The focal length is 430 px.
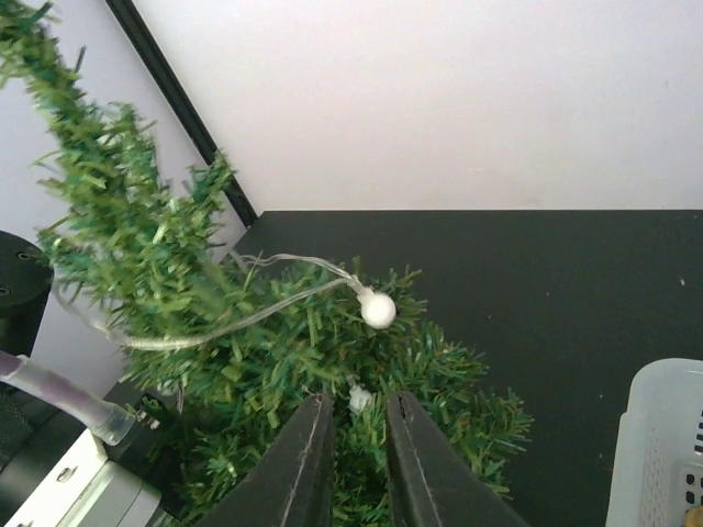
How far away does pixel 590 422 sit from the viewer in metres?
0.432

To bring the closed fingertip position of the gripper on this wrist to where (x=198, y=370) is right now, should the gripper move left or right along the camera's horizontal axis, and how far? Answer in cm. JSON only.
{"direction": "left", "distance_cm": 6.6}

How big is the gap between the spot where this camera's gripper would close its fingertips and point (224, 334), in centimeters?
9.4

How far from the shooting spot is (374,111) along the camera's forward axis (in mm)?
696

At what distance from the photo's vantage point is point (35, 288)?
0.611 feet

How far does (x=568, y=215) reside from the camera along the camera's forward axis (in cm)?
64.8

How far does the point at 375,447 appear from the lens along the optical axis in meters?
0.200

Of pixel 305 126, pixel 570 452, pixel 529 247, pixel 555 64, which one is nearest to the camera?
pixel 570 452

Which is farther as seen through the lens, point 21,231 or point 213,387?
point 21,231

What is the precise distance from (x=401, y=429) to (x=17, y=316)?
18.1cm

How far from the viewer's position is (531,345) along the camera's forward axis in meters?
0.517

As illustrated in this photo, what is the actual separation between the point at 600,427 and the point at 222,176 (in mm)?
440

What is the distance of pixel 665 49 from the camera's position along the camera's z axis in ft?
1.576

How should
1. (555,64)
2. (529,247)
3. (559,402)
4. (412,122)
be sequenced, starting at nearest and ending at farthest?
(559,402), (555,64), (529,247), (412,122)

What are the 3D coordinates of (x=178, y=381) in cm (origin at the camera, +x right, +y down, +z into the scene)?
(-7.3, 5.1, 18.7)

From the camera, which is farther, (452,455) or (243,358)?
(243,358)

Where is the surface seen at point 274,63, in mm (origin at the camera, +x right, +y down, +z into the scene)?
(-121, -334, 708)

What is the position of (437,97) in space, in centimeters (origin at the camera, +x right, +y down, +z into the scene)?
(13.4, -24.8, 63.3)

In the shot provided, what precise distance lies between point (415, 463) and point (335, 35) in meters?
0.675

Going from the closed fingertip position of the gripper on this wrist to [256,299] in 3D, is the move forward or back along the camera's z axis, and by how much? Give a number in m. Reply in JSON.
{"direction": "forward", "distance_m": 0.078}

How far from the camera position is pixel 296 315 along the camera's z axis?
182 millimetres

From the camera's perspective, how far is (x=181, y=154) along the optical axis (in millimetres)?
895

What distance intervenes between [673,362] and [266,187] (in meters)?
0.788

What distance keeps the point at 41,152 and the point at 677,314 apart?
915mm

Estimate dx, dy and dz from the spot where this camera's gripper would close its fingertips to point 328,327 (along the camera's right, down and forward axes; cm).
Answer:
(-1.1, -0.6, 9.1)

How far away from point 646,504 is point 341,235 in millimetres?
607

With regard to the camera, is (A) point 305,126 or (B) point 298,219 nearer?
(A) point 305,126
